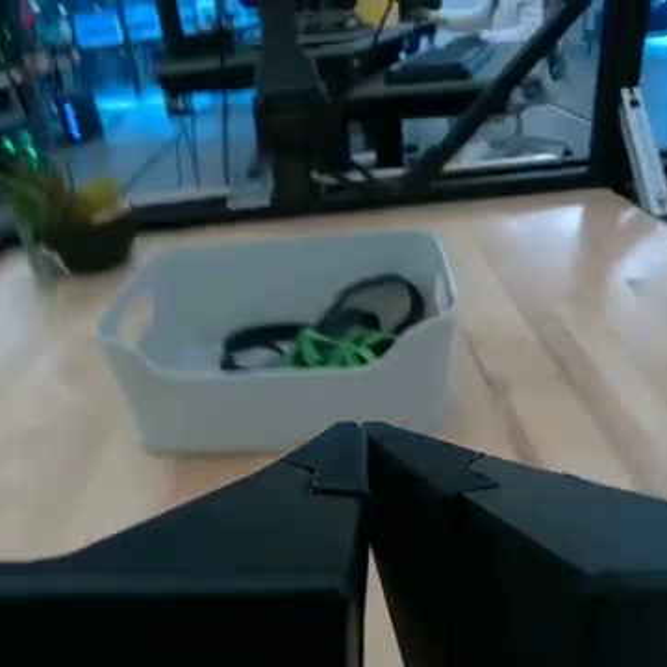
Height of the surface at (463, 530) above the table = 6.6 inches
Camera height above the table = 8.8 inches
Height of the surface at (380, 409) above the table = 1.2 inches
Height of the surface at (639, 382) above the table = 0.0 inches
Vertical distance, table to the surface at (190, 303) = 1.5 inches
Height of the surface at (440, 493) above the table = 6.6 inches
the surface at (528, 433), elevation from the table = 0.0 inches
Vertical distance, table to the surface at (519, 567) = 6.8 inches
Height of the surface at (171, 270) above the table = 2.6 inches
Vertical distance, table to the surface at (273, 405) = 1.4 inches
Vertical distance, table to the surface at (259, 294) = 1.6 inches
